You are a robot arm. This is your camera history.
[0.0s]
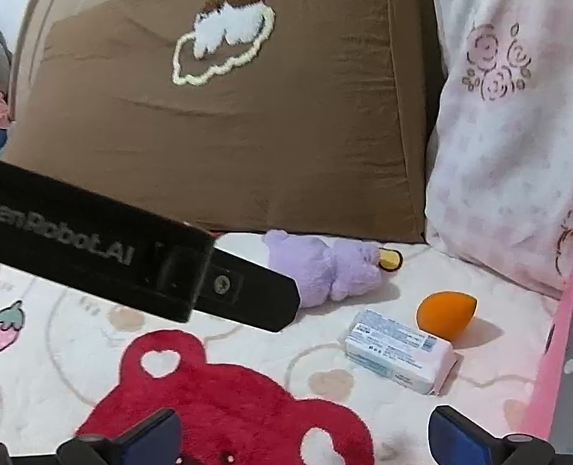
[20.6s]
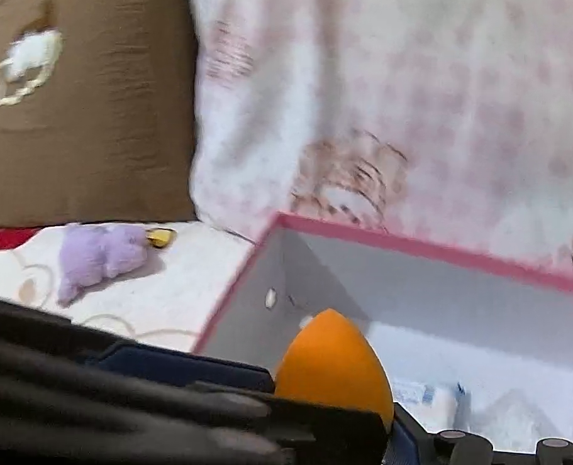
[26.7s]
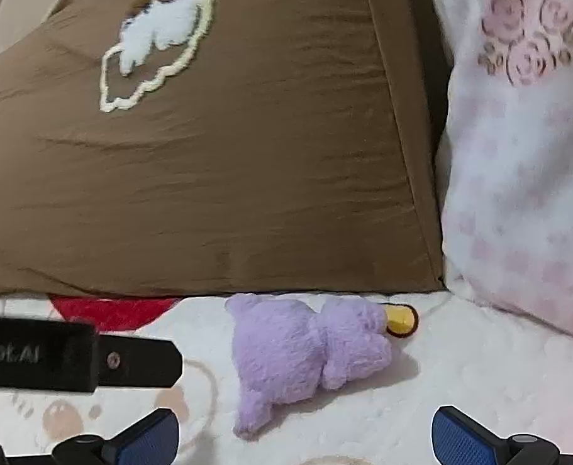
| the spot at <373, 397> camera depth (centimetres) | 26.4 |
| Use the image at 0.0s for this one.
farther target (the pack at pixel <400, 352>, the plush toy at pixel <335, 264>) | plush toy |
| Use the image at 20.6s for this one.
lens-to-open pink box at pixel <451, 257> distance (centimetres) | 32.3 |
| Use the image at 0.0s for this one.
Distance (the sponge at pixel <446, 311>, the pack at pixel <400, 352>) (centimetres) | 4.8 |
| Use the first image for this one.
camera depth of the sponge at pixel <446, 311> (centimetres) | 34.2 |
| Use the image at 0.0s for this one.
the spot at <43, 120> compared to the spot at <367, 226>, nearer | spot at <367, 226> |
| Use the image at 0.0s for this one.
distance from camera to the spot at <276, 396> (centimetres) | 34.3 |
